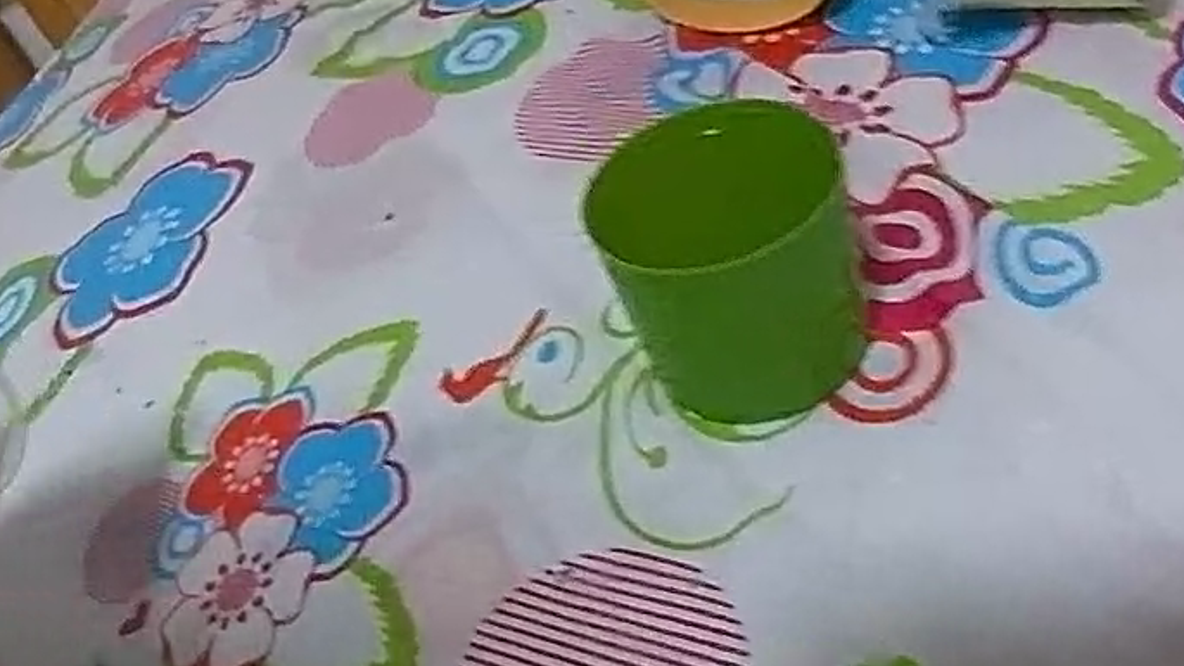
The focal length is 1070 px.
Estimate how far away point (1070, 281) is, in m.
0.211
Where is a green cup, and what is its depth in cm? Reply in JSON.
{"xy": [718, 217], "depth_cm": 22.4}
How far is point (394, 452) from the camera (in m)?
0.245
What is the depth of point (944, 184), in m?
0.237
